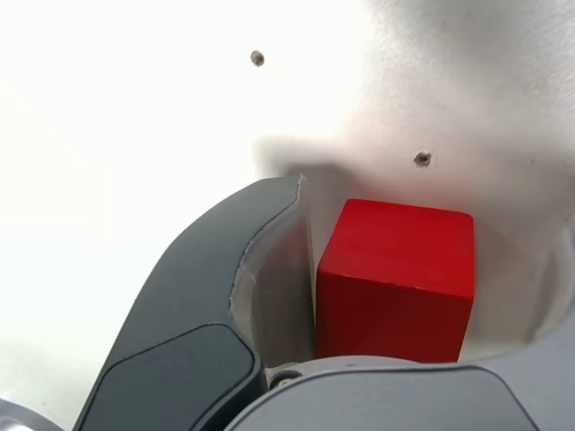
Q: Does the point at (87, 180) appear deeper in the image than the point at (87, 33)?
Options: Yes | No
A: Yes
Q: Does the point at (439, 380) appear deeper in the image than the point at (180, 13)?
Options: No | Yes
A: No
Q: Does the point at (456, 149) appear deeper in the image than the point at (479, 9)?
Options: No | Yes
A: Yes
